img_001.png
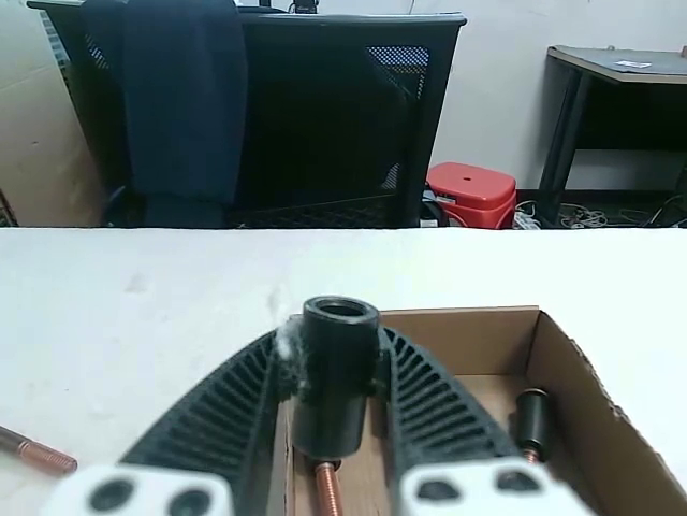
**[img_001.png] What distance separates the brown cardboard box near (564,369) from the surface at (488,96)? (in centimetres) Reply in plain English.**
From the brown cardboard box near (564,369) to the surface at (488,96) it is 277.1 cm.

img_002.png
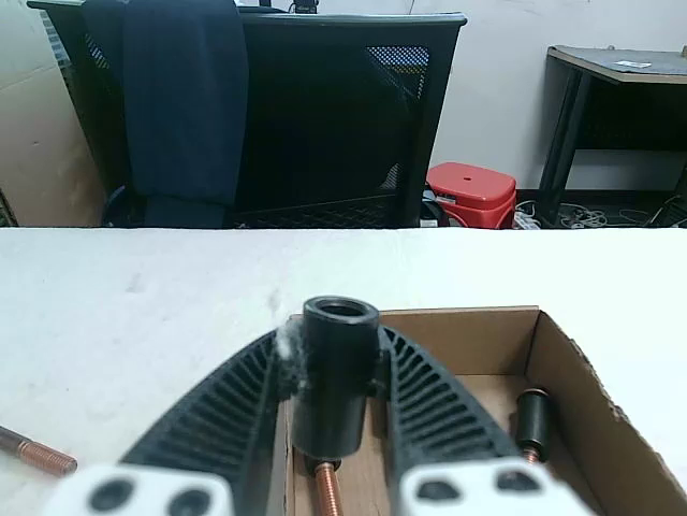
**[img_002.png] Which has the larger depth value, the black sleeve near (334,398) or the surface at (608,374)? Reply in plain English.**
Of the two, the black sleeve near (334,398) and the surface at (608,374), the farther is the surface at (608,374).

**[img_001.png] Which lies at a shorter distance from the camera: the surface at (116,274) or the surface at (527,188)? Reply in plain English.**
Depth-wise, of the surface at (116,274) and the surface at (527,188), the nearer is the surface at (116,274).

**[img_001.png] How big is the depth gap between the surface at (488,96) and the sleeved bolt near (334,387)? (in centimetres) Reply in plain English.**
The depth gap between the sleeved bolt near (334,387) and the farther surface at (488,96) is 266.0 cm.

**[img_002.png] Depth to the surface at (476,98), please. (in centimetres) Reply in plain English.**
The surface at (476,98) lies at roughly 277.9 cm from the camera.

